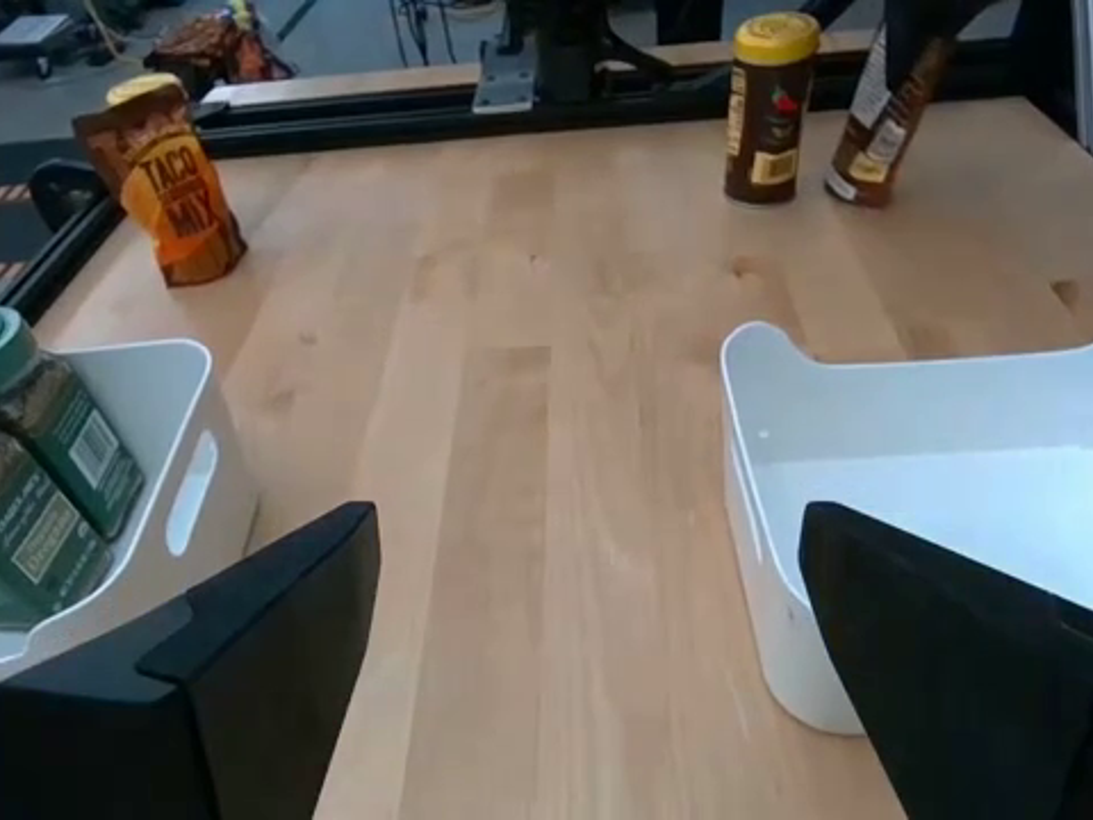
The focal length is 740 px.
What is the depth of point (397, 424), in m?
0.39
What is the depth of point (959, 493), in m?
0.32
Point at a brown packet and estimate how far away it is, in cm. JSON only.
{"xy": [158, 171], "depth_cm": 45.7}
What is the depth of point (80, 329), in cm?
48.2
